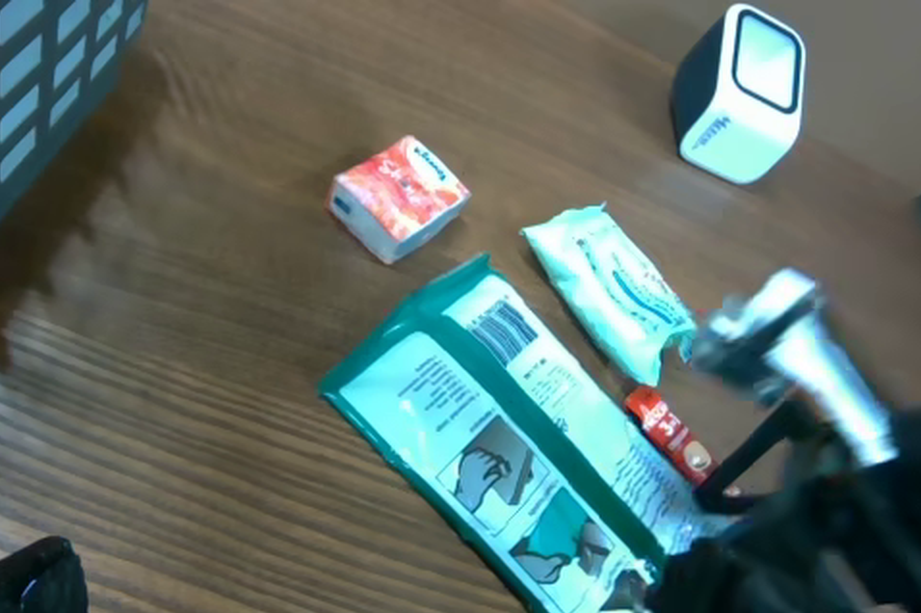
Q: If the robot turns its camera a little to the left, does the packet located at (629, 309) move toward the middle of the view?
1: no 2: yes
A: 1: no
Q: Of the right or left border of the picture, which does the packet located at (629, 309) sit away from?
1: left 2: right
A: 1: left
